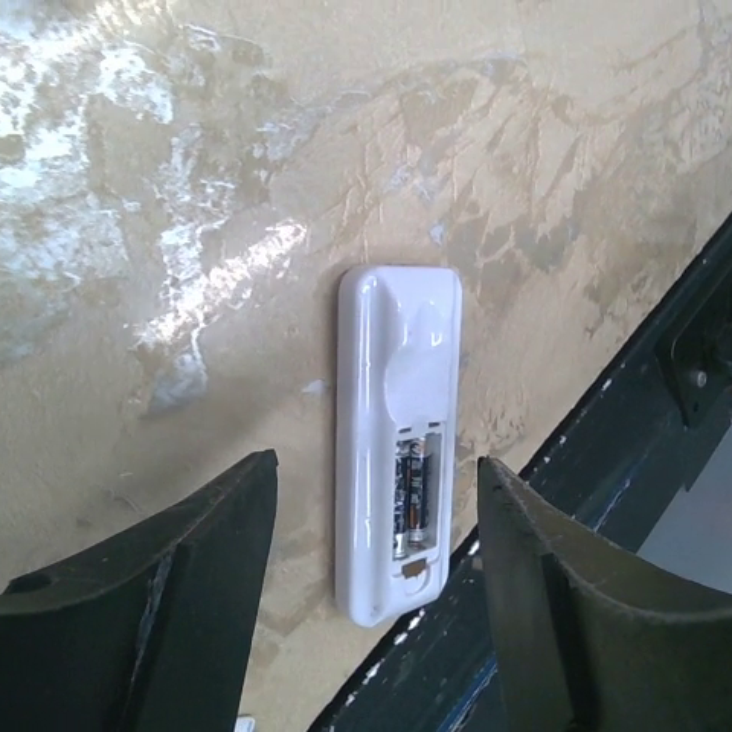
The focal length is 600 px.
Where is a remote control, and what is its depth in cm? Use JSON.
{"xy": [397, 436], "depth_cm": 20.6}
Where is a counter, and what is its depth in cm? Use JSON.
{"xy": [141, 183], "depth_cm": 16.0}
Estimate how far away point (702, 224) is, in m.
0.356
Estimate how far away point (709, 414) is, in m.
0.385
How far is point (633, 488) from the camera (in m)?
0.339
